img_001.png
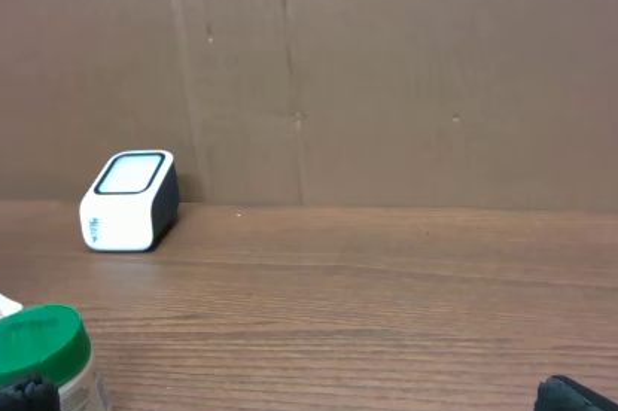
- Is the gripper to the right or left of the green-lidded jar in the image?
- right
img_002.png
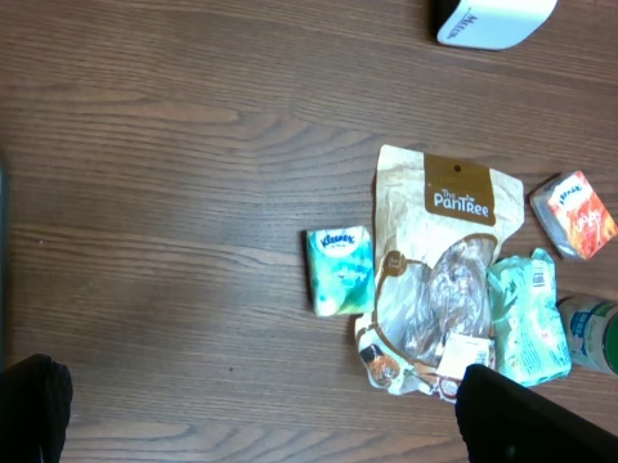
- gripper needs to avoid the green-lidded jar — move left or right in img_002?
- left
